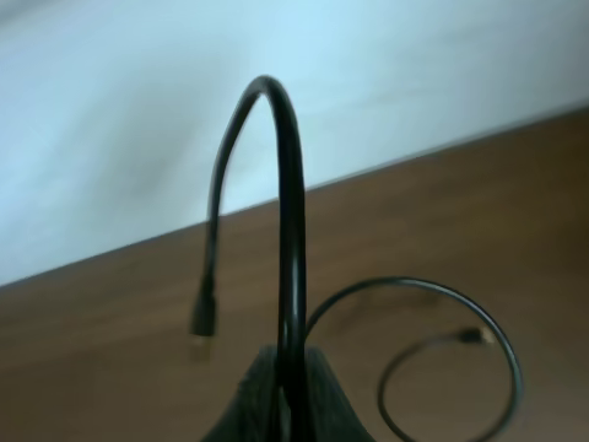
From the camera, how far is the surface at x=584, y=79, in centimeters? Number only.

48.1

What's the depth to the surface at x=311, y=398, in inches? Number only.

2.6

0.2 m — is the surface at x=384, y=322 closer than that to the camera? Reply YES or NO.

NO

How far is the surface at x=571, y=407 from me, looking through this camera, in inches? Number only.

15.6

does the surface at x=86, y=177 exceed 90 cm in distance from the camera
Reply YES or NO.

NO

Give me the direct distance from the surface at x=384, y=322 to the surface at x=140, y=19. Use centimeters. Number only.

40.7

